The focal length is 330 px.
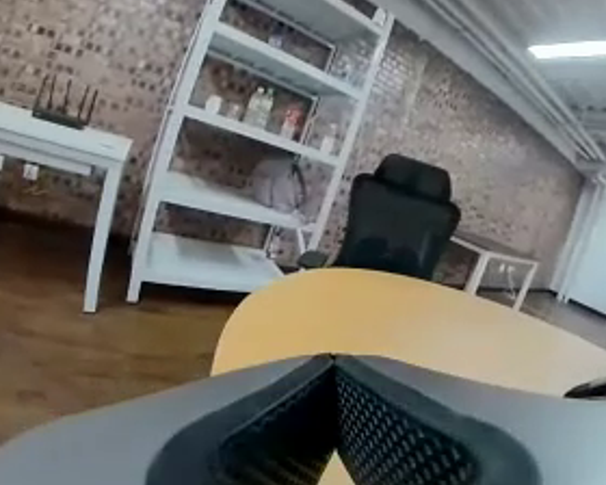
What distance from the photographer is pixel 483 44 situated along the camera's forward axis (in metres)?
2.188

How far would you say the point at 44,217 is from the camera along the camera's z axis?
1.727 m

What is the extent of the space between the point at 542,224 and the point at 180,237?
476.3cm

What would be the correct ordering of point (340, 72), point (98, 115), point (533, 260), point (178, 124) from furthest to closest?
point (533, 260) > point (340, 72) > point (98, 115) > point (178, 124)

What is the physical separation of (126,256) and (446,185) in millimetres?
1812

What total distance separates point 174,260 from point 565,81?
167.18 inches

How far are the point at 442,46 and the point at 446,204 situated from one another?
1979mm

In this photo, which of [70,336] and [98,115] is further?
[98,115]

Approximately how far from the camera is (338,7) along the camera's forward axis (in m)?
1.369

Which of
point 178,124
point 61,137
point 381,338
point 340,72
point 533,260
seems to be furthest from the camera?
point 533,260

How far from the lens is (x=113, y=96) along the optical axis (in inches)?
65.16

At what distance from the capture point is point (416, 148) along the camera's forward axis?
269.6 cm

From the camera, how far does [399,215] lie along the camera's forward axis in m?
1.287

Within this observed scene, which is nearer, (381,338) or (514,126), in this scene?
(381,338)

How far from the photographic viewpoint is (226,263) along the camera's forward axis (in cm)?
195.1

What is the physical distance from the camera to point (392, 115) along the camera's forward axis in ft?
8.147

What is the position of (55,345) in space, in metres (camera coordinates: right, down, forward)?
(-0.927, 0.412, 1.092)

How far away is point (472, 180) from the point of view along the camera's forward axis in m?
3.158

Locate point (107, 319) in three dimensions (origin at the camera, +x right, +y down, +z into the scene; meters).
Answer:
(-0.850, 0.353, 1.347)

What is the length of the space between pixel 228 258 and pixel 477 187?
2.726 meters

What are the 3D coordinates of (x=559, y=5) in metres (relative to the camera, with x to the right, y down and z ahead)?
(2.016, -1.807, 1.696)

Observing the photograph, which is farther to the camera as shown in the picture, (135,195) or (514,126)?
(514,126)

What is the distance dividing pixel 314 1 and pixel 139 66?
3.529ft
